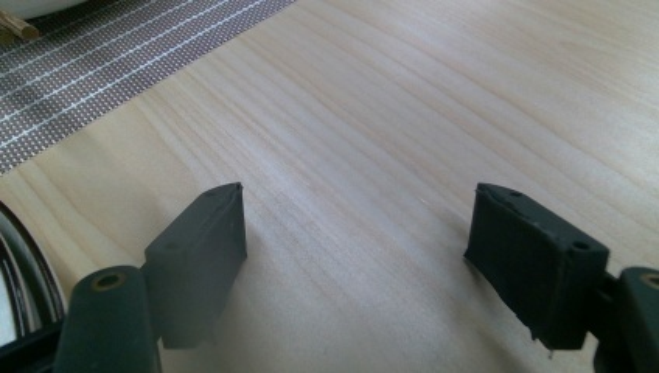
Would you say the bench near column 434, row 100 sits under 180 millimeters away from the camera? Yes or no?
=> Yes.
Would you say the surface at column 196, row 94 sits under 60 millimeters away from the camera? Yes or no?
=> No.
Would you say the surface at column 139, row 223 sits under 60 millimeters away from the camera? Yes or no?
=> No.
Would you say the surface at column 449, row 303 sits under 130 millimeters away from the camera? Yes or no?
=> Yes.
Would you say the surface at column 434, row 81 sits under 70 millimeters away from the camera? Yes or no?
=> No.
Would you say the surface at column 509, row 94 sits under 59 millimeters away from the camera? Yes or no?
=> No.
